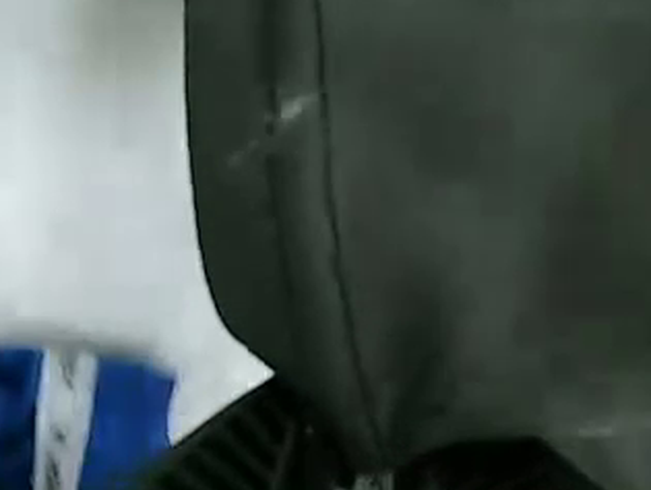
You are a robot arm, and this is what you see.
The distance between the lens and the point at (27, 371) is 8.2 inches.
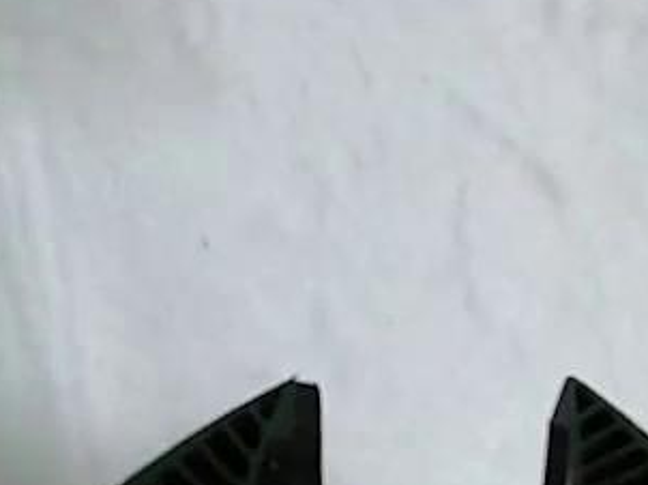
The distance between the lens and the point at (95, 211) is 8.6 inches.
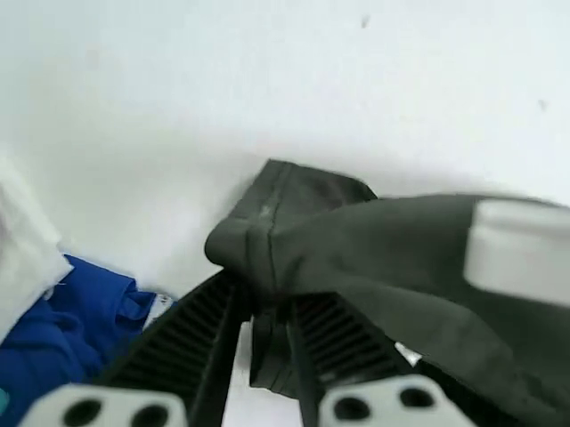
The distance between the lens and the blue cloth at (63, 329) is 9.8 inches.
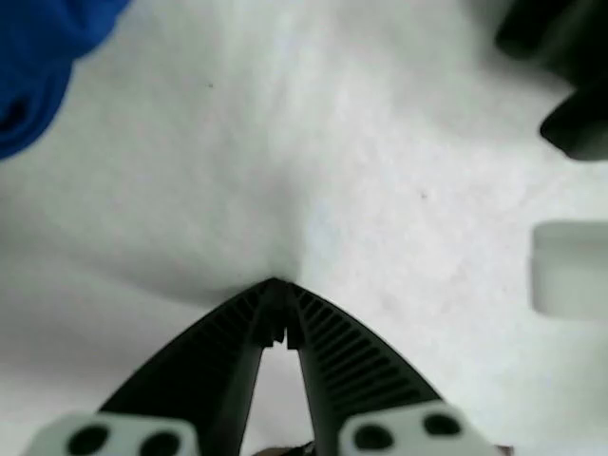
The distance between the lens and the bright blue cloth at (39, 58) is 2.0 inches.
